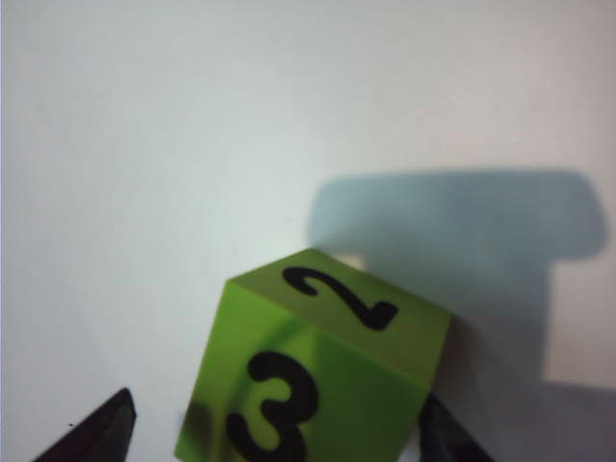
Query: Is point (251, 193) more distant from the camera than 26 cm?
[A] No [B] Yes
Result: [A] No
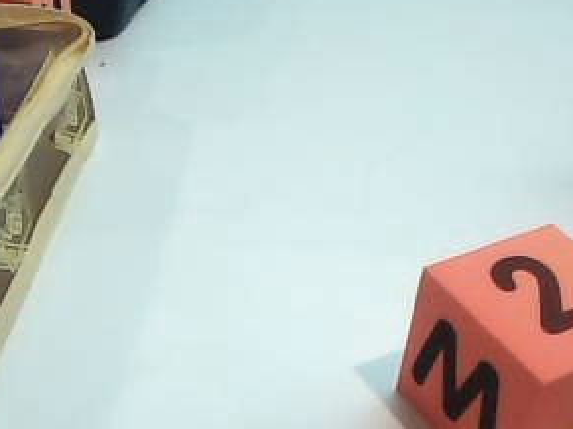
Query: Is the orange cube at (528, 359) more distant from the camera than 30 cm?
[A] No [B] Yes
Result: [A] No
